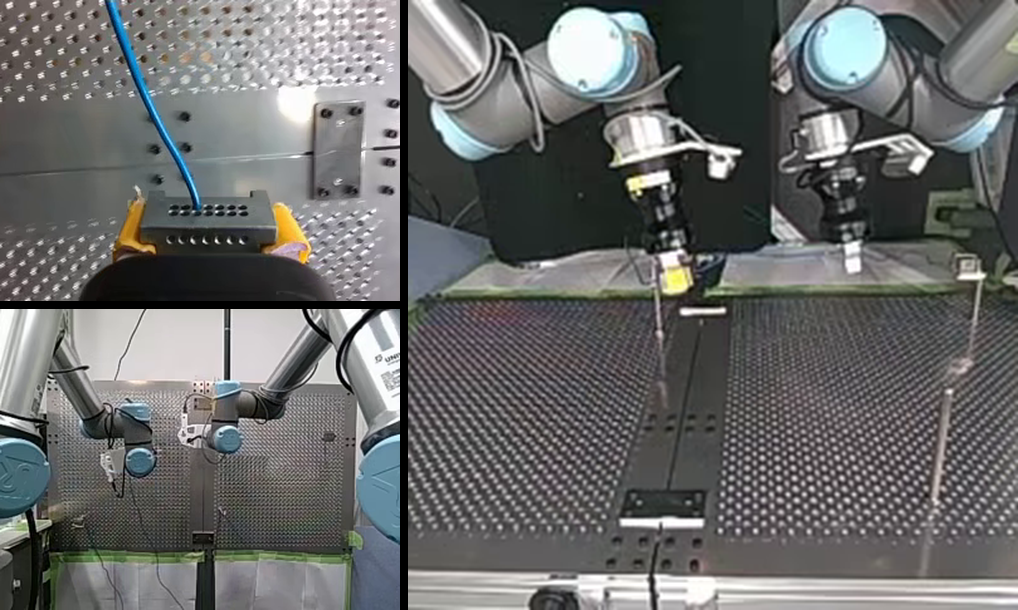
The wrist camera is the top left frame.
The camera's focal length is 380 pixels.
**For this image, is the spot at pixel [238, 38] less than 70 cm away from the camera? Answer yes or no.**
yes

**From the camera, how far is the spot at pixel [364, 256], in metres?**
0.410

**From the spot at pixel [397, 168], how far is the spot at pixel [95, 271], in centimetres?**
33.2

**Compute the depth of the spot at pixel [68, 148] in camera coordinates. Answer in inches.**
14.2

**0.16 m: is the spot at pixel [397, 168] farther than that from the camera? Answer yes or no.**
yes

